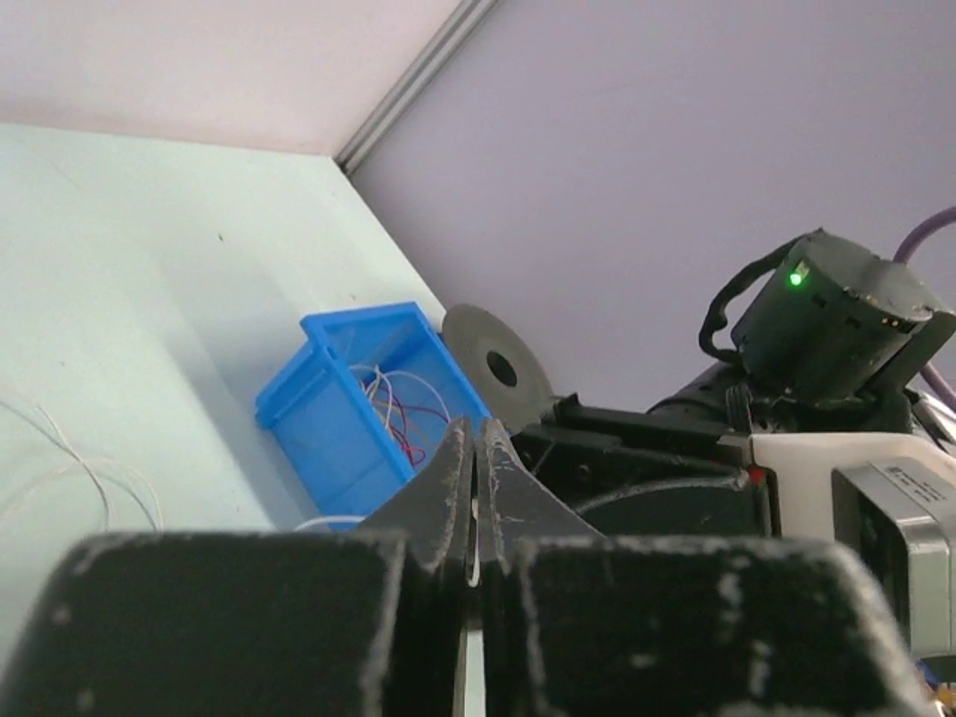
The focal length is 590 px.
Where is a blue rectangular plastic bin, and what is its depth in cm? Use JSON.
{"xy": [339, 447], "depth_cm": 46.8}
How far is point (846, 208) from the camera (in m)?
0.693
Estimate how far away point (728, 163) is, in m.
0.731
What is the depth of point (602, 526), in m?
0.203
